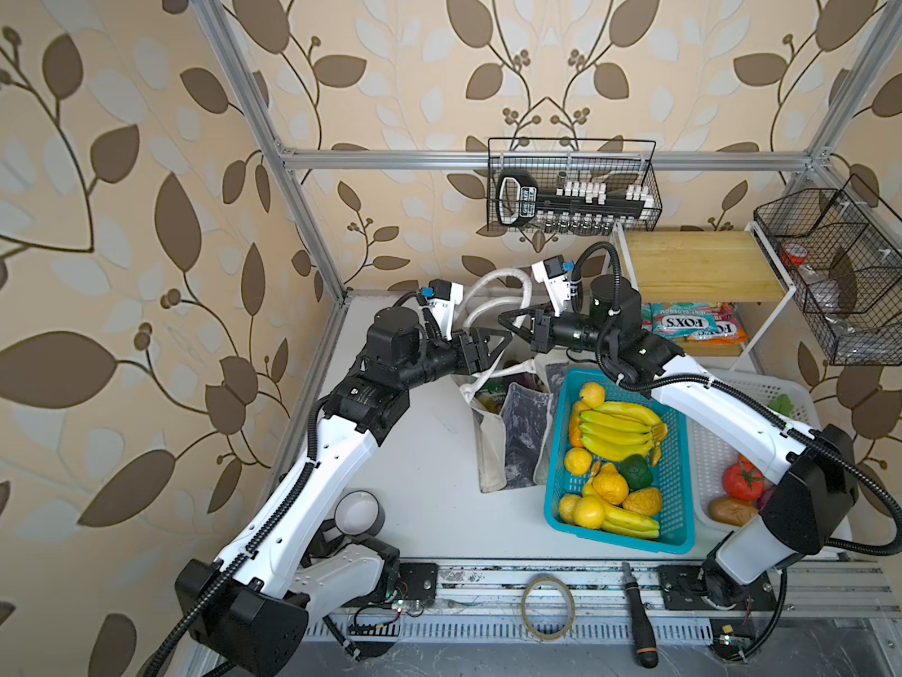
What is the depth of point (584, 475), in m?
0.884
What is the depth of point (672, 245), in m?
0.857
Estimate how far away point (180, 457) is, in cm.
68.8
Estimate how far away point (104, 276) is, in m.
0.561
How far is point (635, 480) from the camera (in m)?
0.828
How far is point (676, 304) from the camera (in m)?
0.910
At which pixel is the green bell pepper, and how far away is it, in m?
(636, 468), 0.833 m
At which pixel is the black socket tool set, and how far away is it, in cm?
(578, 207), 84.9 cm
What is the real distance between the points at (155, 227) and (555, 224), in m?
0.695
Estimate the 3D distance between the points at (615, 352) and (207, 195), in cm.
77.4
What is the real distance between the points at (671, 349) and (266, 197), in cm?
91.7
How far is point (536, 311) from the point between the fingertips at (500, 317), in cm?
7.9
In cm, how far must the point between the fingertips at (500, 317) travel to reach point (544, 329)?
10.3
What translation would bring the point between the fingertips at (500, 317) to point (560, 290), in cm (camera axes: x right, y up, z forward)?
9.5, 4.0, -5.5
